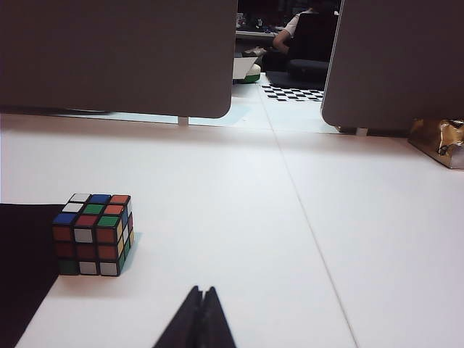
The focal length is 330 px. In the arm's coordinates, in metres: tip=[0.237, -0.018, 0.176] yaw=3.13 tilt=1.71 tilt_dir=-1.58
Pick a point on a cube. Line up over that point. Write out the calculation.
Cube: pixel (91, 233)
Spot straight below the gripper: below the image
Offset right in the image ≈ -0.114 m
Offset up in the image ≈ 0.174 m
Image right, in the arm's axes = (cos(yaw), sin(yaw)) = (cos(3.13), sin(3.13)) = (-1.000, 0.012)
Image up, in the arm's axes = (-sin(yaw), cos(yaw)) = (-0.012, -1.000)
Move = offset right × image right + offset up × image up = -0.114 × (-1.000, 0.012) + 0.174 × (-0.012, -1.000) = (0.112, -0.175) m
Goal = tip + move = (0.237, -0.018) + (0.112, -0.175) = (0.349, -0.193) m
Length of the move = √(0.112² + (-0.175)²) = 0.208 m
Lined up to begin with (within 0.02 m)? 0.208 ≥ 0.02, so no
